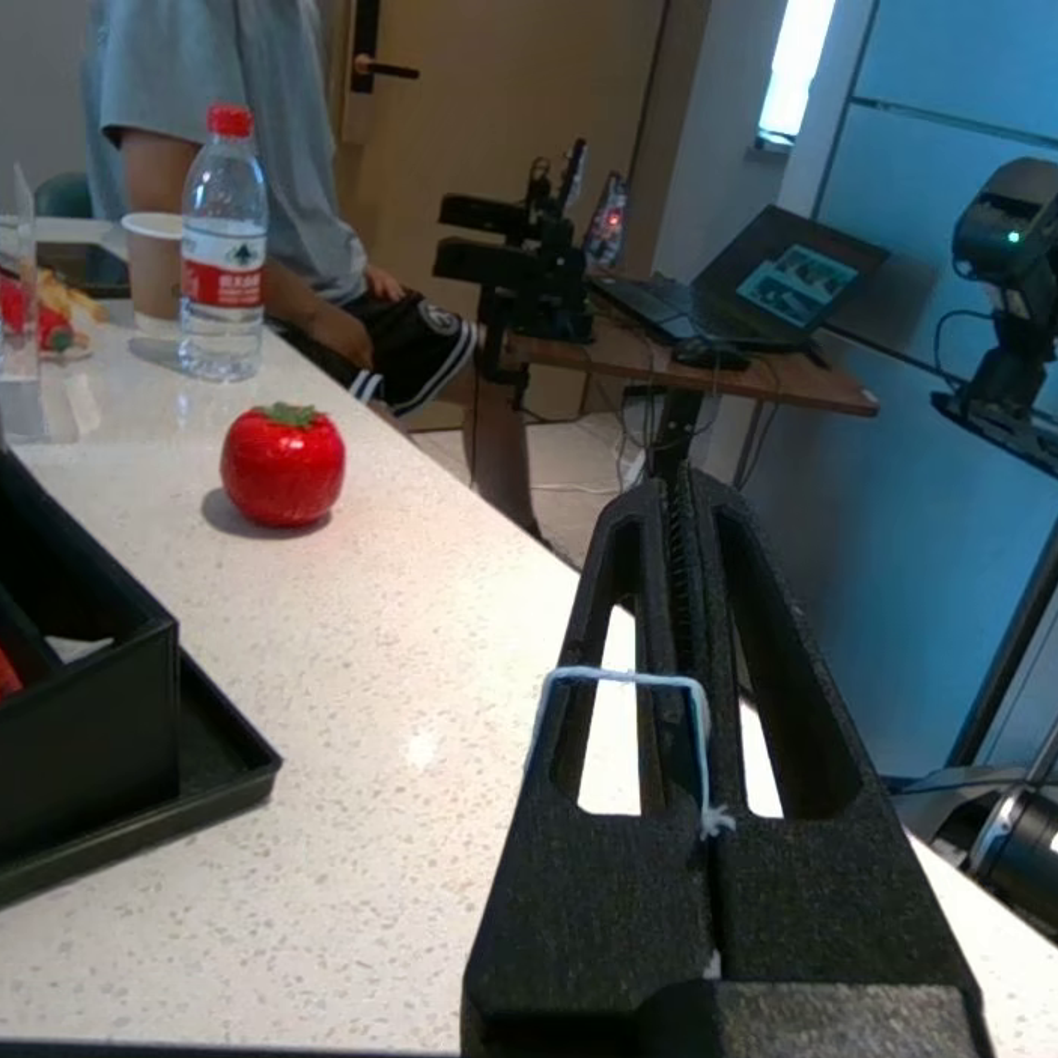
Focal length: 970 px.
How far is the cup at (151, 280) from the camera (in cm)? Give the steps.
Actual size ≈ 10.7 cm
Edge pixels: (151, 212), (151, 336)
Size in the image = 336 - 212 = 124 px
Depth = focal length * actual size / size in the image = 970 * 10.7 / 124 = 83.7 cm
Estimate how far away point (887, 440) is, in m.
1.613
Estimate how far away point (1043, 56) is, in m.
1.366
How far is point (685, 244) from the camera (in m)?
3.320
